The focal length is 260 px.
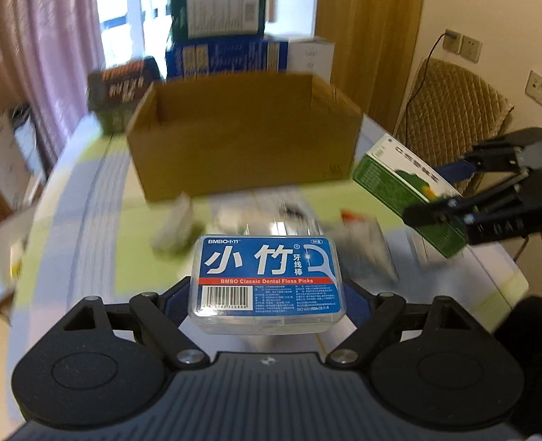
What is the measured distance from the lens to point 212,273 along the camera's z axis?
0.12 meters

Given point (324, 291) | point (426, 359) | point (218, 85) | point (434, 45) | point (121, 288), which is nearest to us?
point (426, 359)

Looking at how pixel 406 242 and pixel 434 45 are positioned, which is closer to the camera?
pixel 406 242

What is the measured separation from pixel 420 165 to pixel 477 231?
86 mm

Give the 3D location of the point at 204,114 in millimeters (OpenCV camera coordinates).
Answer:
(-136, -216, 492)

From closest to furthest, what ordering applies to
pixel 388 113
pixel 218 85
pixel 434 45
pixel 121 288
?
pixel 121 288 < pixel 218 85 < pixel 434 45 < pixel 388 113

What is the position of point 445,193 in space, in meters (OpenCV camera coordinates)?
(0.153, -0.023, 0.192)

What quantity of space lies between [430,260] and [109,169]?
56.7 cm

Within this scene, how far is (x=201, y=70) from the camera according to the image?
0.49 m

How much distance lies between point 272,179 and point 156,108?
0.27 m

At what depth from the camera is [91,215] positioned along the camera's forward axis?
34.4 centimetres

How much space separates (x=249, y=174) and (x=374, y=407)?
1.182 feet

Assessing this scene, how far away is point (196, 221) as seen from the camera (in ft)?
1.14

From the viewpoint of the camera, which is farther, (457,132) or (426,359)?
(457,132)

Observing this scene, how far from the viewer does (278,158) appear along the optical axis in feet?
1.25

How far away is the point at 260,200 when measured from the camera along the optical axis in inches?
15.41

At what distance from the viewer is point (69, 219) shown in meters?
0.34

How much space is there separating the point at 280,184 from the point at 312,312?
0.32 meters

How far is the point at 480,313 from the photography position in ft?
0.83

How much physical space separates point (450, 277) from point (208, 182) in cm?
37.1

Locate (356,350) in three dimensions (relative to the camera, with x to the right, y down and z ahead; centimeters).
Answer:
(2.3, 3.5, 6.2)

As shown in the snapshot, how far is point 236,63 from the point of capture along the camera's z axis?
0.51m

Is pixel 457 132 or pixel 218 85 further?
pixel 457 132
